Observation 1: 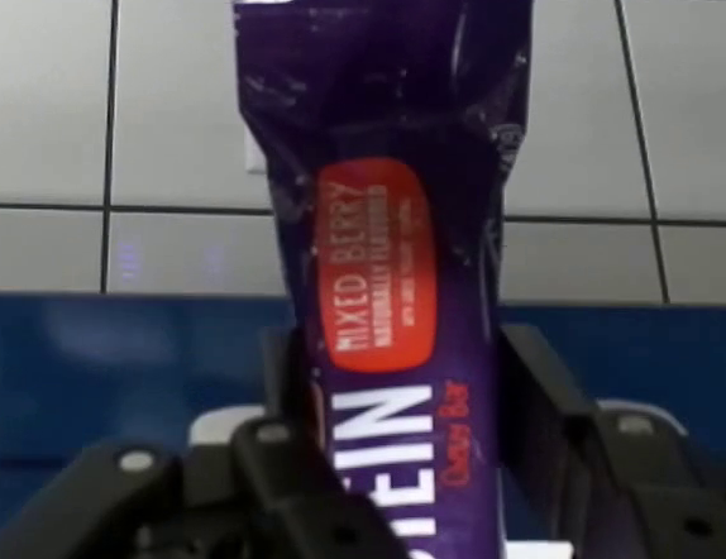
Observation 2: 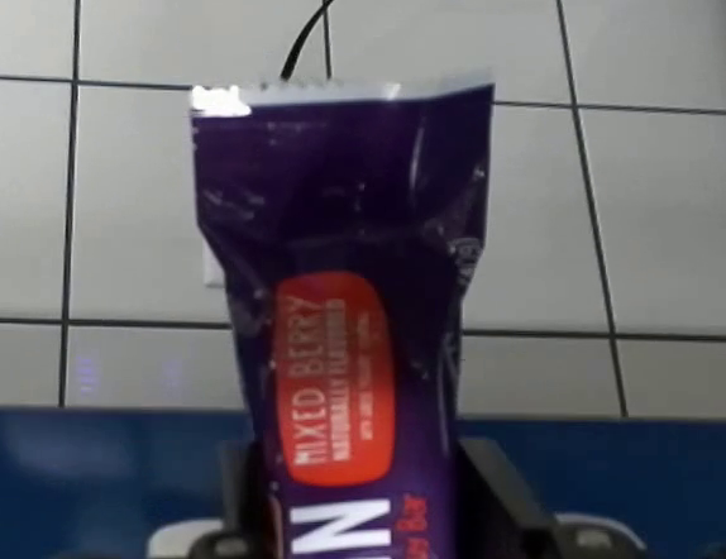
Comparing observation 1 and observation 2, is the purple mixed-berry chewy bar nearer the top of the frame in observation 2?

no

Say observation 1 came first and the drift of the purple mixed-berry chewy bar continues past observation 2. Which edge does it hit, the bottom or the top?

the bottom

